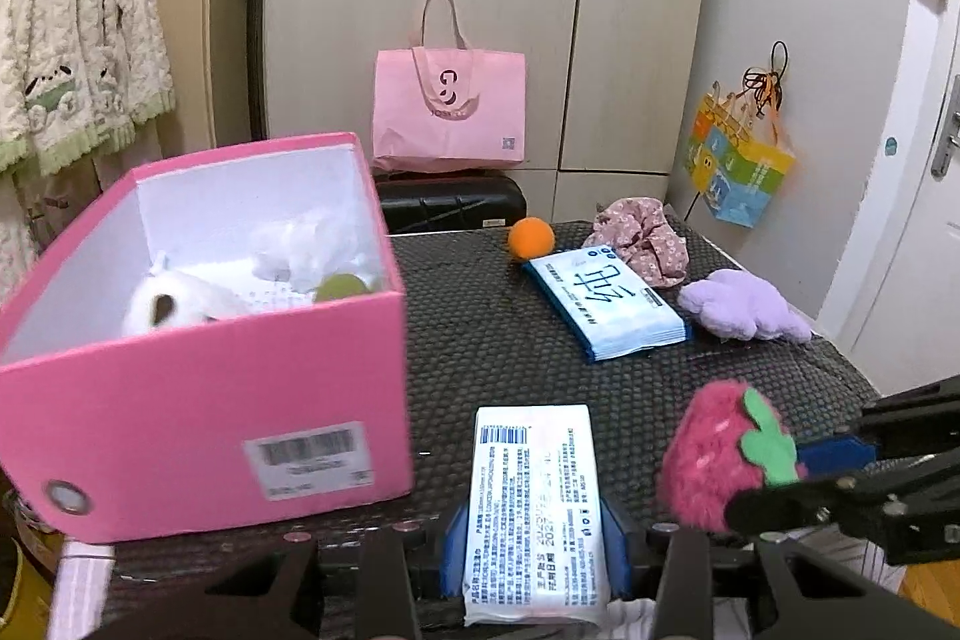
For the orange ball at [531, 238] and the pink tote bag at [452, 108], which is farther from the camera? the pink tote bag
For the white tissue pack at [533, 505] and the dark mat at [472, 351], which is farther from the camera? the dark mat
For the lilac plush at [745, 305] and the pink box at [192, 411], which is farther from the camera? the lilac plush
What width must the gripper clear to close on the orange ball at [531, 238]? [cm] 4.2cm
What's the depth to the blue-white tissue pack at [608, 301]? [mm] 370mm
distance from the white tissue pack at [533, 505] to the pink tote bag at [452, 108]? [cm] 98.3cm
